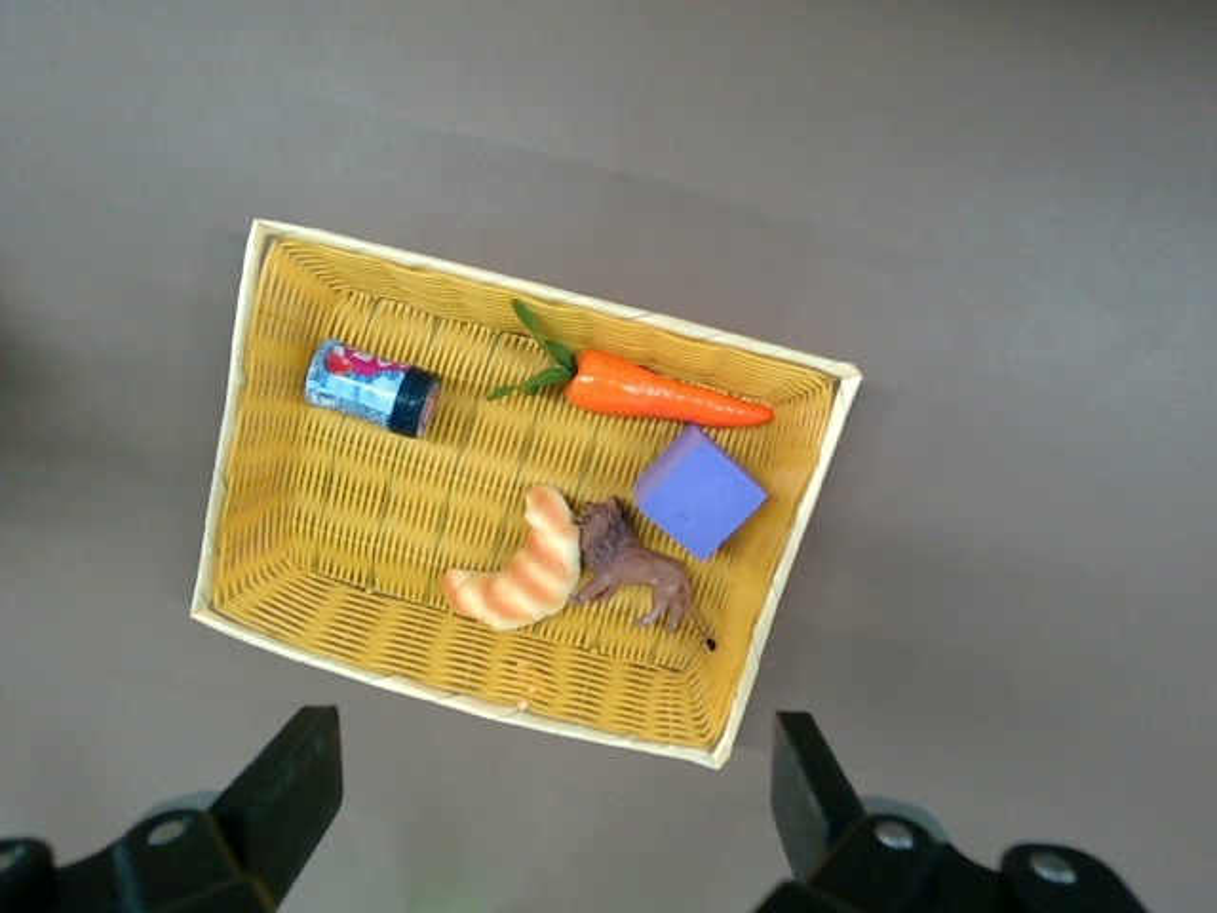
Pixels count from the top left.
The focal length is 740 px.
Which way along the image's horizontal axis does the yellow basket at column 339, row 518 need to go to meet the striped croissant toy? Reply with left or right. right
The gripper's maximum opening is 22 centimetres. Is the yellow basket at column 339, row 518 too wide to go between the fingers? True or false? True.
